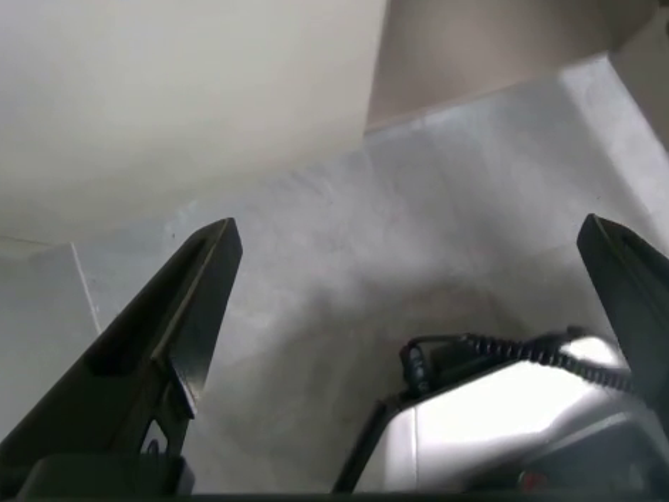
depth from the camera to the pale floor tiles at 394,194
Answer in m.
0.719 m
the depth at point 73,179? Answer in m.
0.422 m
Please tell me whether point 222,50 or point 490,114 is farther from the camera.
Point 490,114
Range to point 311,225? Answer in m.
0.715 m
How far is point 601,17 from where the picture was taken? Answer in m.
0.606 m
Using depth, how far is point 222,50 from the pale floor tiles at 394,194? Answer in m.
0.452 m
